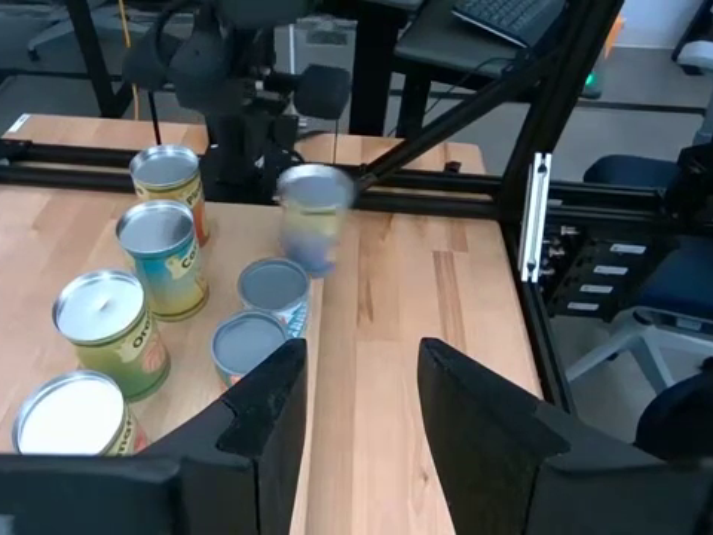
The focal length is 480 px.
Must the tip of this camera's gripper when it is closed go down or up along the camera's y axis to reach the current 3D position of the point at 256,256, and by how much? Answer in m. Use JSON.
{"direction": "up", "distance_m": 0.033}

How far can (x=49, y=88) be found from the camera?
92.23 inches

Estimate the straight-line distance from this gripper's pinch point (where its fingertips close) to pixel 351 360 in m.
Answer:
0.398

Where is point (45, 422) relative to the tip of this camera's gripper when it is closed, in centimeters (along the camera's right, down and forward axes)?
(-19.5, 7.7, 17.2)

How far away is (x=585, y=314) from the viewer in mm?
793

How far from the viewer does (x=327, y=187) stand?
1.553 feet

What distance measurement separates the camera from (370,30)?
33.87 inches

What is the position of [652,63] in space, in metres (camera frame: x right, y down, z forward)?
(1.798, -1.246, 3.080)

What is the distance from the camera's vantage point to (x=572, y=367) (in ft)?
4.737

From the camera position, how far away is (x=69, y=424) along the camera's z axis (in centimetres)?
28.4

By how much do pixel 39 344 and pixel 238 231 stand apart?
241 mm

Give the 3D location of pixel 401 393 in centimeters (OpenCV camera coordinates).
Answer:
(4.4, 12.5, 48.2)

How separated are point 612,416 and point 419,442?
3.892 ft

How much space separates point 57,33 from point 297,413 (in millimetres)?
3318

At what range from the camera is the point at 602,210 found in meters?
0.676

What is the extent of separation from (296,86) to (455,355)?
342 mm

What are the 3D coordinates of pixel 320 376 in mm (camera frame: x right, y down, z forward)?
(-38, 110, 483)

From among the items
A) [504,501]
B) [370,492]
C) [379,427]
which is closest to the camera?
[504,501]

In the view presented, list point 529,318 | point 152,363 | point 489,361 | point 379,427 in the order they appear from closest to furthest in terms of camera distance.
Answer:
point 152,363 < point 379,427 < point 489,361 < point 529,318

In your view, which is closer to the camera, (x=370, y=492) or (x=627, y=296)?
(x=370, y=492)

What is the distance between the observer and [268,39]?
0.377 metres

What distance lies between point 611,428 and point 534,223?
1048 mm

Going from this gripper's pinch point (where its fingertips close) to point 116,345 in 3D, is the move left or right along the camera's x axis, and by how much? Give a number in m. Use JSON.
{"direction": "left", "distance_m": 0.175}

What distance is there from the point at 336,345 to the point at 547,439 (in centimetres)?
45.2

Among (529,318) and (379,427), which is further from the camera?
(529,318)

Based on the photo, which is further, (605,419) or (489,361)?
(605,419)

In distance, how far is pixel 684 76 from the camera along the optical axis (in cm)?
298.1
